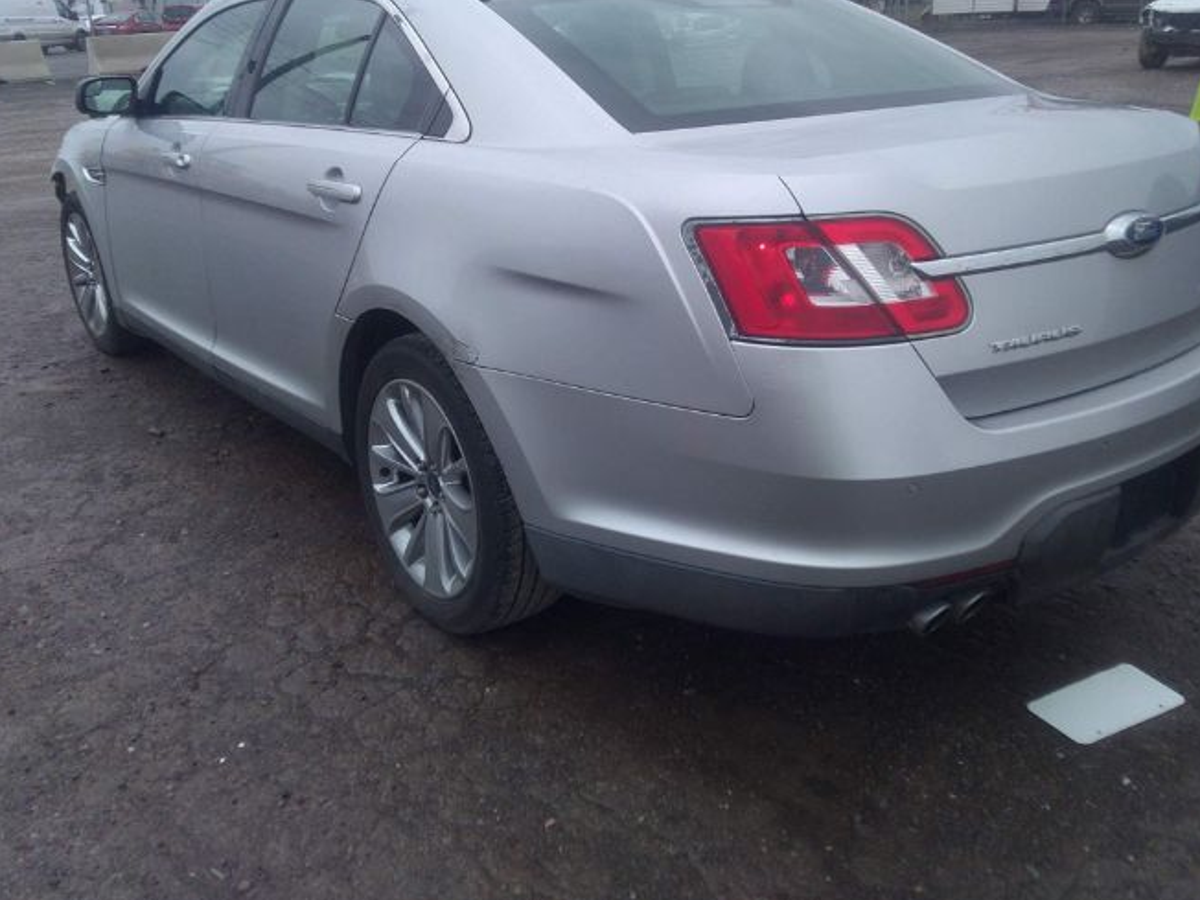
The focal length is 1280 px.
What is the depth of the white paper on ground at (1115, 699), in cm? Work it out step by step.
Edge pixels: (1027, 707), (1184, 699)
Real size ≈ 35.6 cm
Apparent size = sqrt((1184 - 1027)^2 + (707 - 699)^2) = 157 px
Depth = focal length * real size / apparent size = 1280 * 35.6 / 157 = 290.2 cm
